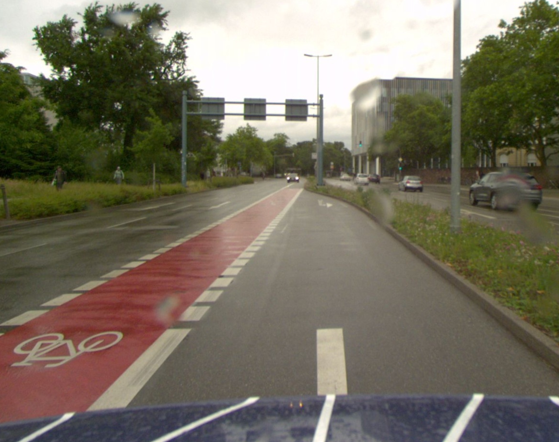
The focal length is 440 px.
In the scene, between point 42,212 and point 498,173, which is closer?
point 42,212

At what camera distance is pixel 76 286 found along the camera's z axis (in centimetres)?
733

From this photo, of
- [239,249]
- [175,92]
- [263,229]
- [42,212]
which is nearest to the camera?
[239,249]

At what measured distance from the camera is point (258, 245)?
10475 mm

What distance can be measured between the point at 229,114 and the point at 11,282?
28.3m

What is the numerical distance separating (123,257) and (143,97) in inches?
1352

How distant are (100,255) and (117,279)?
251 cm

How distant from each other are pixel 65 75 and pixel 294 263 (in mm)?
38688

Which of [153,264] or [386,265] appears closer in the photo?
[386,265]

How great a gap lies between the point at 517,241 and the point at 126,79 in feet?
133

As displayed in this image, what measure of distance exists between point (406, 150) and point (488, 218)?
5647 centimetres

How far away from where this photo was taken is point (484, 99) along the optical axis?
118 ft

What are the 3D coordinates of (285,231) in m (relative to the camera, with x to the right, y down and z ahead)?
(0.24, 0.28, 12.53)

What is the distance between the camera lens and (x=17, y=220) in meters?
15.8

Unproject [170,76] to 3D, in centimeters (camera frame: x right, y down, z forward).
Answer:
(-1127, -1538, 4671)

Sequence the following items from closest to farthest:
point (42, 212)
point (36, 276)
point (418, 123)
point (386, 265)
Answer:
1. point (386, 265)
2. point (36, 276)
3. point (42, 212)
4. point (418, 123)

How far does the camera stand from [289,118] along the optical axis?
34679 millimetres

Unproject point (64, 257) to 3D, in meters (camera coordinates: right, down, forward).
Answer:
(-4.45, 0.71, 9.96)

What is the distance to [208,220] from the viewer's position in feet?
54.1

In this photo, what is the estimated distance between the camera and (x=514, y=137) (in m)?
44.4

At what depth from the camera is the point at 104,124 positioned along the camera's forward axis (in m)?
46.9

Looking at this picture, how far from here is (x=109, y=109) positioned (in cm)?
4102

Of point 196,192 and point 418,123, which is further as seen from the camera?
point 418,123
